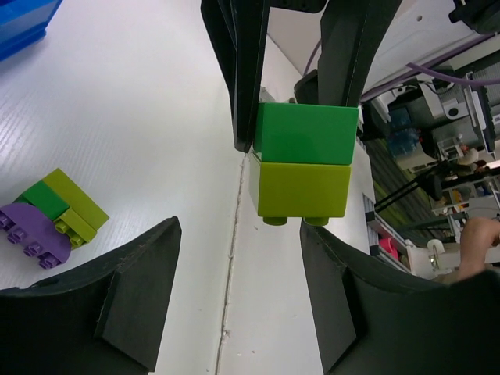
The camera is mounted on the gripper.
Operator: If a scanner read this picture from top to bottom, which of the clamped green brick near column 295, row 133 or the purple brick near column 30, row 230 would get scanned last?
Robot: the purple brick
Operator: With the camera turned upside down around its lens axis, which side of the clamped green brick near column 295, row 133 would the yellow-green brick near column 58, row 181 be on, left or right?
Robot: right
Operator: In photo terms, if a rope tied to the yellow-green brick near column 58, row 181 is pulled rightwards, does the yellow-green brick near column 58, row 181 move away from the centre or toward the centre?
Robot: toward the centre
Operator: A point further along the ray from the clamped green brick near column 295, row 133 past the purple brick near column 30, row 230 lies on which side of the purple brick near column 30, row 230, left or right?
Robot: left
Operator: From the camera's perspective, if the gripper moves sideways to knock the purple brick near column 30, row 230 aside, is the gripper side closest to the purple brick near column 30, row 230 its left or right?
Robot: left
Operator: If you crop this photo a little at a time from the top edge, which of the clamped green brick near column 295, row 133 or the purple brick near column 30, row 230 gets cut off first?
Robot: the clamped green brick
